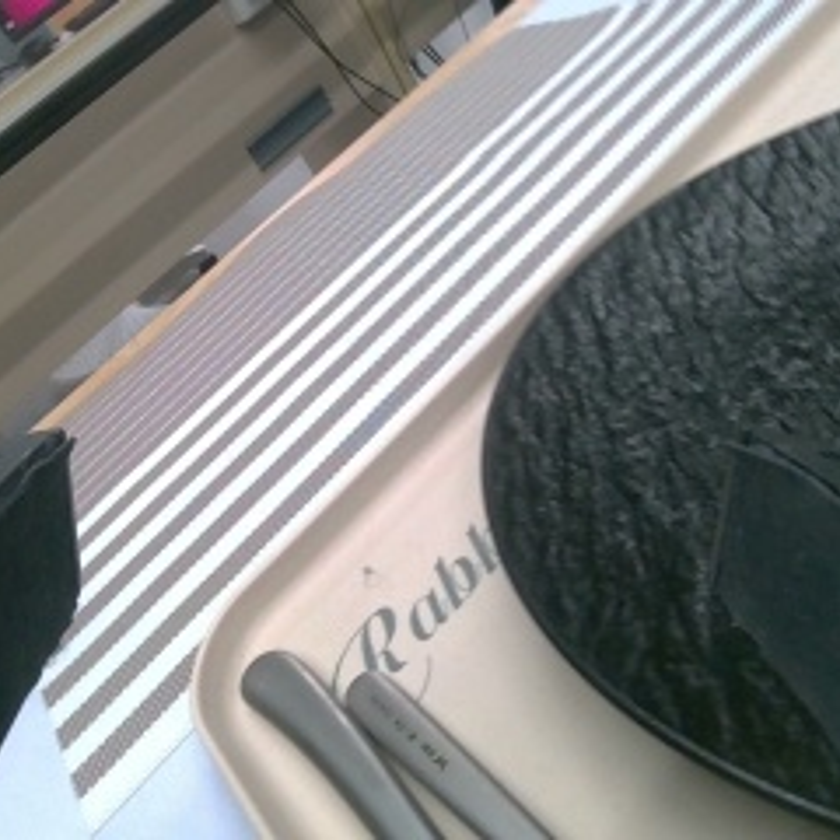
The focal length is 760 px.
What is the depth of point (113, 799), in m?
0.220
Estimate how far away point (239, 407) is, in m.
0.342
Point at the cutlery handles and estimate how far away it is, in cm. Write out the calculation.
Position in the image: (358, 743)
Edges: (323, 772), (363, 734)
Size in the image = sqrt((363 - 323)**2 + (772 - 734)**2) = 55 px
True size ~ 1.4 cm
Distance = focal length * true size / size in the image = 760 * 1.4 / 55 = 19.3 cm
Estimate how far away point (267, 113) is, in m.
1.516
